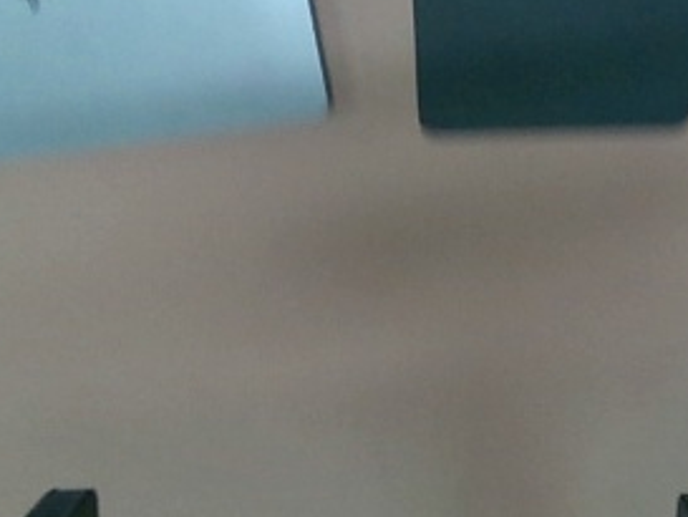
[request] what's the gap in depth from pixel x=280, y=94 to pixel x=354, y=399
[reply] 0.092 m
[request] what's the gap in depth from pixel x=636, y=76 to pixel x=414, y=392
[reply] 0.109 m
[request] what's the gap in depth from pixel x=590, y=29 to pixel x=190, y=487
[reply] 0.175 m
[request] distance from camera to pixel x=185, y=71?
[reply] 0.576 m
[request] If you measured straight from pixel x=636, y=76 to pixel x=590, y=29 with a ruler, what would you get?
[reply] 0.040 m
